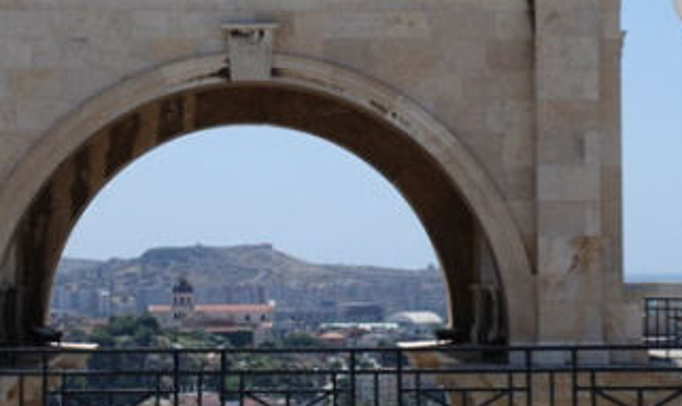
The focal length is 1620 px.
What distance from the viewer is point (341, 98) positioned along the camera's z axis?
19.0 m

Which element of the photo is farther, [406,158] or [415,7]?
[406,158]

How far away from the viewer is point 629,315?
20027 mm

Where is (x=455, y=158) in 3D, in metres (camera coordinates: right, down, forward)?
(1.33, -0.52, 18.88)

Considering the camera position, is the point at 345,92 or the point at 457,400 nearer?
the point at 345,92

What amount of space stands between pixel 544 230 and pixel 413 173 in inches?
217

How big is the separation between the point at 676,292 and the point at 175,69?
11528 mm

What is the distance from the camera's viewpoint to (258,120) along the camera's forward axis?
2353 cm

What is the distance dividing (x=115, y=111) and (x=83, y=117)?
1.23 ft

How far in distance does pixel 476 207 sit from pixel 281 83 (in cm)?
268

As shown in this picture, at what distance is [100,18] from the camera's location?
18.6 m

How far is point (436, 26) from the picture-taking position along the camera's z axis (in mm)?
18941

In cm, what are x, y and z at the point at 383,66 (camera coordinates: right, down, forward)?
(49, -158, 1885)

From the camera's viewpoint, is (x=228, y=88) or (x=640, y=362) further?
(x=228, y=88)

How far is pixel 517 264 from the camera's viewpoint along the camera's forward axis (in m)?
18.8

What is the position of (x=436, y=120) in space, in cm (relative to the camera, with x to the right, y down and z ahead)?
(111, -96, 1886)

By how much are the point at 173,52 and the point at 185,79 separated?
1.15 feet

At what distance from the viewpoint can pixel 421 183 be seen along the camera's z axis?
24069 mm

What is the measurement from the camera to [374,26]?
1885 cm

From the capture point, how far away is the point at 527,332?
61.5 ft

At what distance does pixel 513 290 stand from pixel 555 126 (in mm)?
1954
